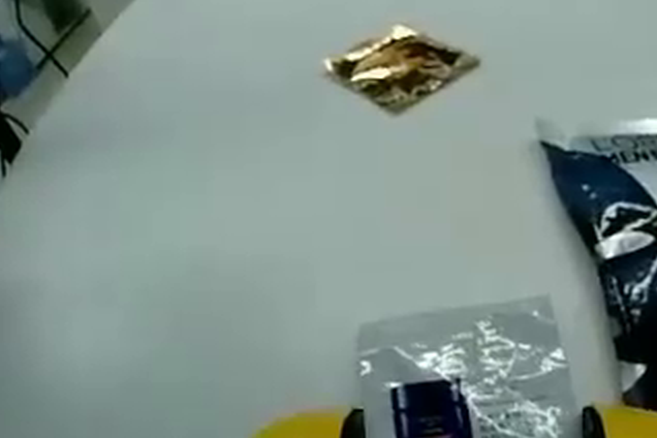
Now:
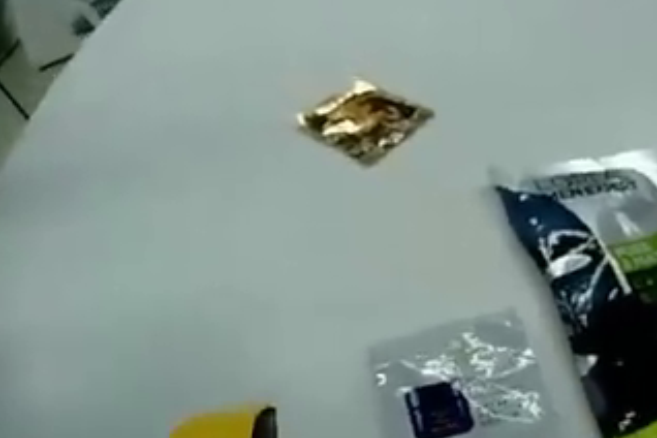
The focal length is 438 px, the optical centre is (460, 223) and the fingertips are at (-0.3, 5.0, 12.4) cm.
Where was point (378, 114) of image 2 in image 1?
[416, 60]
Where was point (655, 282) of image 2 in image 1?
out of view
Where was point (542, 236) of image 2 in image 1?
[595, 207]
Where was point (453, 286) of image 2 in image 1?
[486, 258]
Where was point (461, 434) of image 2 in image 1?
out of view
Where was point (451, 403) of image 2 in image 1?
[447, 409]
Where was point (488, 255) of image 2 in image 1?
[529, 224]
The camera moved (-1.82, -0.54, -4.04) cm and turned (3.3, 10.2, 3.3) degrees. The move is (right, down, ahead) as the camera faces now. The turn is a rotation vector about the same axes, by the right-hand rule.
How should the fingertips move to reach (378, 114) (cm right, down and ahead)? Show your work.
Match in image 1: (416, 60)
Lens distortion: small
Corrected for the turn = (416, 60) rotated by (-3.3, -10.2, -3.3) degrees = (328, 88)
Shift in x = 328 - 378 = -50 px
Pixels from centre = 328 - 460 = -132 px
Depth = (focal length × move right - pixels from centre × move ahead) / shift = (438 × (-1.82) - (-132) × (-4.04)) / (-50) = (-797.16 - 533.28) / (-50) = -1330.44 / (-50) = 26.6 cm
Right of the camera ≈ -5.1 cm
Down from the camera ≈ -6.9 cm
From the fingertips = (right, down, depth) - fingertips = (-5.1, -6.9, 26.6) - (-0.3, 5.0, 12.4) = (-4.8, -11.9, 14.2) cm
Between the fingers? no
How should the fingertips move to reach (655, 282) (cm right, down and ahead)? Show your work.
Match in image 1: out of view, so can't triangulate
Estimated depth ≈ 20.0 cm
Right of the camera ≈ 9.7 cm
Down from the camera ≈ 2.9 cm
From the fingertips = (right, down, depth) - fingertips = (9.7, 2.9, 20.0) - (-0.3, 5.0, 12.4) = (10.0, -2.1, 7.6) cm
Between the fingers? no
